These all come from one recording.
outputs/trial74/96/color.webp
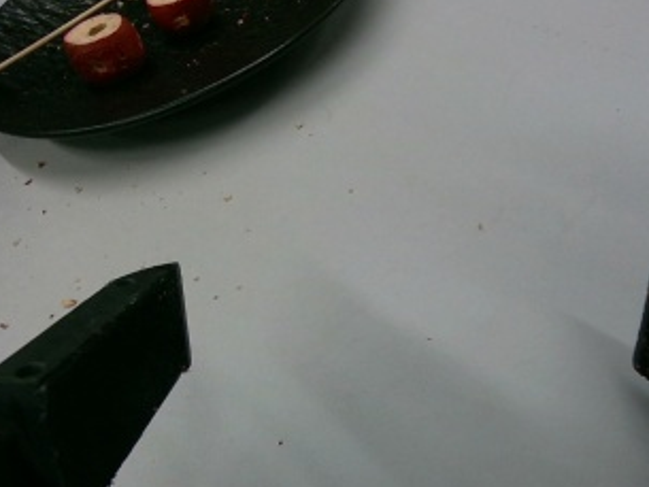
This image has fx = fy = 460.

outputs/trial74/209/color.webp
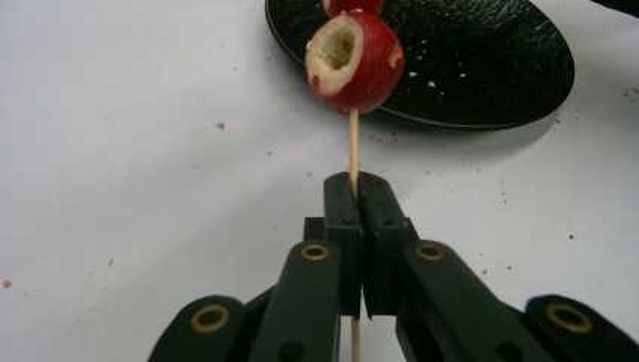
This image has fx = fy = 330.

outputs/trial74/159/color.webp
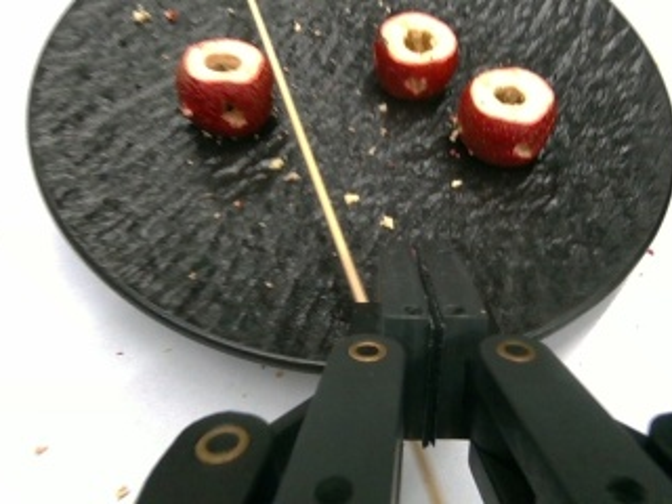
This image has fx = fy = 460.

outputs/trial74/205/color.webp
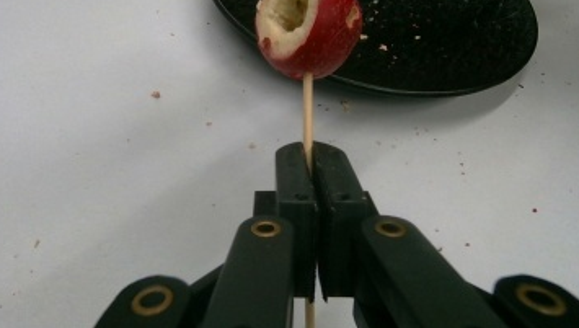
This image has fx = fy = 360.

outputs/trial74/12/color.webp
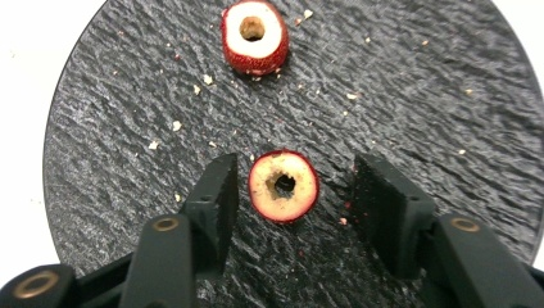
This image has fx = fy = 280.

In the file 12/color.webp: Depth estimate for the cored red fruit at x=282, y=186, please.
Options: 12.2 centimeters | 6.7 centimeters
12.2 centimeters
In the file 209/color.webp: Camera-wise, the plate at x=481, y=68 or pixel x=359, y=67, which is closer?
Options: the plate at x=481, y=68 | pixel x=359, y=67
pixel x=359, y=67
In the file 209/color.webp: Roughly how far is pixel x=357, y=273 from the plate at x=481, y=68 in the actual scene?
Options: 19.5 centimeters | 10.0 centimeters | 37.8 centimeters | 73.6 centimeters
19.5 centimeters
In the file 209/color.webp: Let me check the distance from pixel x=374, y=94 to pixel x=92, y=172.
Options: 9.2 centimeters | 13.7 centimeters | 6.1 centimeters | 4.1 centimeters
13.7 centimeters
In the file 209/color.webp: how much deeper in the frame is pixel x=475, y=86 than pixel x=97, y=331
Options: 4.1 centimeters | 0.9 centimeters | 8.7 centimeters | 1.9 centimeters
8.7 centimeters
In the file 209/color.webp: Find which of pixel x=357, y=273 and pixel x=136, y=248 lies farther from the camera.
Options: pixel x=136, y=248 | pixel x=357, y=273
pixel x=136, y=248
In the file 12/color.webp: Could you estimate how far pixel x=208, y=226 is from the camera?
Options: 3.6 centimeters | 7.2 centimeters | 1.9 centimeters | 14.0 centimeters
7.2 centimeters
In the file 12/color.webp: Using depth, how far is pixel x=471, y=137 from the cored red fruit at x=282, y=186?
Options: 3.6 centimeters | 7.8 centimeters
7.8 centimeters
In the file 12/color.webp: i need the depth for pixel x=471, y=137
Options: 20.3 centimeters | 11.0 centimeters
11.0 centimeters
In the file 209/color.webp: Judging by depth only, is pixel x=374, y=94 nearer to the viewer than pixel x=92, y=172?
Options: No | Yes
Yes
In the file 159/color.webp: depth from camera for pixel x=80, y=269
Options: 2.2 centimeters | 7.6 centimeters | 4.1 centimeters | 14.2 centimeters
14.2 centimeters
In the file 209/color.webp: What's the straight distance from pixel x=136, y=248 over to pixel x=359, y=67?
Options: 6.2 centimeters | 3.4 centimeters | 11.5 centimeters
11.5 centimeters
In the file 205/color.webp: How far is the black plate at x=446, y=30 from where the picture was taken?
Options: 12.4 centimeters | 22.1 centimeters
22.1 centimeters
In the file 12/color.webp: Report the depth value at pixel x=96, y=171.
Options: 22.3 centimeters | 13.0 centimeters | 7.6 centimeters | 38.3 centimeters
13.0 centimeters
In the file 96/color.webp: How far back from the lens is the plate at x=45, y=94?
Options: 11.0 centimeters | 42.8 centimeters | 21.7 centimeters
21.7 centimeters
